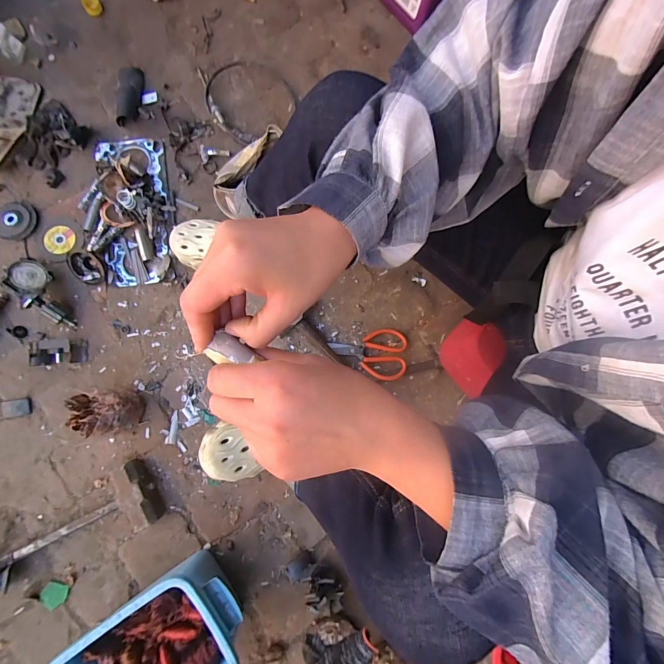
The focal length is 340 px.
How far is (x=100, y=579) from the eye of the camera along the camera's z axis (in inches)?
26.29

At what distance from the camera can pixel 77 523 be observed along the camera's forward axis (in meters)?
0.65

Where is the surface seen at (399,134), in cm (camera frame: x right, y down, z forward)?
(4.7, -13.9, 24.2)

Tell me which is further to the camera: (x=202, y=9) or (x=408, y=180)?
(x=202, y=9)

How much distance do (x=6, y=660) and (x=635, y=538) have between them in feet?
3.33

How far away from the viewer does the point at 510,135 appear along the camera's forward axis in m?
0.26

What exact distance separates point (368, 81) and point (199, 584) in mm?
752

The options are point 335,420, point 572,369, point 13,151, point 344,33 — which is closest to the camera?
point 335,420

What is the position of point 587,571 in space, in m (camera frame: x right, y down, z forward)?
(0.154, 0.144, 0.207)

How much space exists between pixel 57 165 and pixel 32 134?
6.4 cm

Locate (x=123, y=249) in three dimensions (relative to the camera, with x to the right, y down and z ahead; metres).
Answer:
(-0.449, -0.178, 0.737)

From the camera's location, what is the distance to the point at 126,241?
0.74m

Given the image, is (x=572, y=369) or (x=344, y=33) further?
(x=344, y=33)

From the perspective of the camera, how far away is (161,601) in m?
0.57

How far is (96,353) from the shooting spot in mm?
718

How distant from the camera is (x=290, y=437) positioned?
20.8 cm

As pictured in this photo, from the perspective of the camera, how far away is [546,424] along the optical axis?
0.25 meters

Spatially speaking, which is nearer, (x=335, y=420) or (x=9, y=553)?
(x=335, y=420)

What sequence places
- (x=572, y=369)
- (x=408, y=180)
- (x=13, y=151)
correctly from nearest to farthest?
(x=572, y=369) → (x=408, y=180) → (x=13, y=151)

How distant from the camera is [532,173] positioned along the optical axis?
300mm

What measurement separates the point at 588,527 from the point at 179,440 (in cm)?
70.2

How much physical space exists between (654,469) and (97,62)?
1.14 meters

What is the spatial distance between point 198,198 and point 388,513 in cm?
74.5
